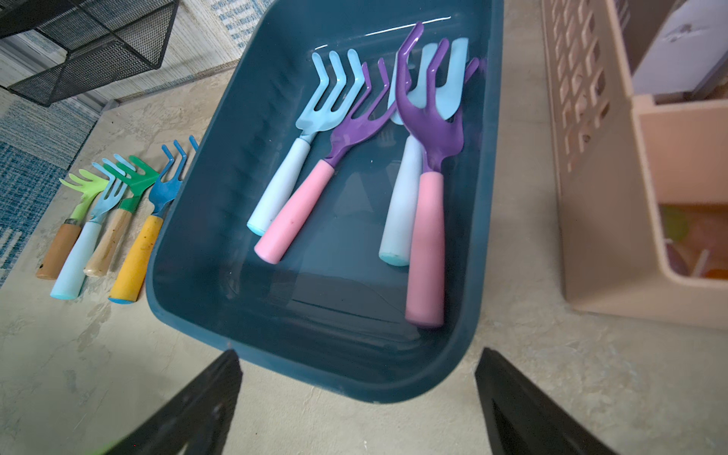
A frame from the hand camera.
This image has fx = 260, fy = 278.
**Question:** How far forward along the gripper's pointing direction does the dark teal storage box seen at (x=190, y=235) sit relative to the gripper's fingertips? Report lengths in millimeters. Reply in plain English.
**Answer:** Along the tool axis, the dark teal storage box seen at (x=190, y=235) sits beyond the tool tip by 138 millimeters.

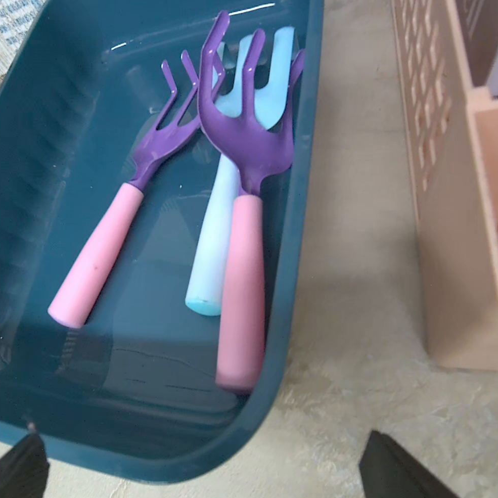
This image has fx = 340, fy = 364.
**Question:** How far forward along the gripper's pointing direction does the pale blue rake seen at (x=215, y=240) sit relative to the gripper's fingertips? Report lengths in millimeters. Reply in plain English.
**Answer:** Along the tool axis, the pale blue rake seen at (x=215, y=240) sits beyond the tool tip by 134 millimeters.

